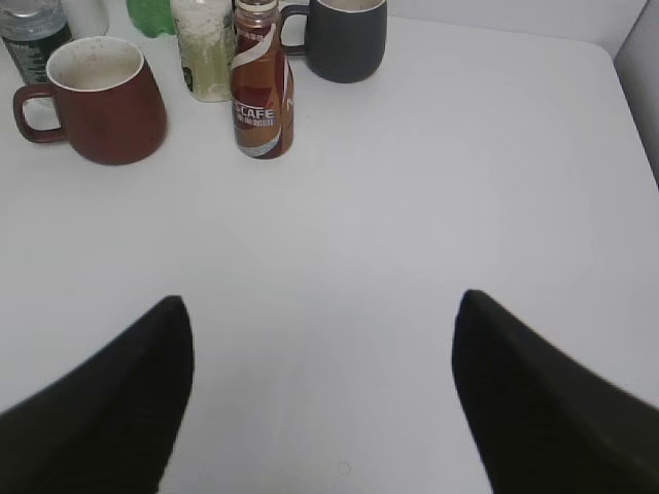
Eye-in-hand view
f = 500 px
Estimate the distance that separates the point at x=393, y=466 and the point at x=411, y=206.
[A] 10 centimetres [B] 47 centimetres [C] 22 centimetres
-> C
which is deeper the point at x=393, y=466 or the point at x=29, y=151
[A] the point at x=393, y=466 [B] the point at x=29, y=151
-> B
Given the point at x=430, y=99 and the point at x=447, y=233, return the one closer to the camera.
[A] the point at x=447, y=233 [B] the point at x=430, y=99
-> A
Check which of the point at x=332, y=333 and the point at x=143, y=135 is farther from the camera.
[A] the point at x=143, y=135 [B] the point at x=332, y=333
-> A
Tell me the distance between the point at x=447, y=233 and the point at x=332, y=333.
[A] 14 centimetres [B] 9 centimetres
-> A
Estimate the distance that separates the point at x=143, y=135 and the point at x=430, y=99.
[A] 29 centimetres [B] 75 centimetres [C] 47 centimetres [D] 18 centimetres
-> A
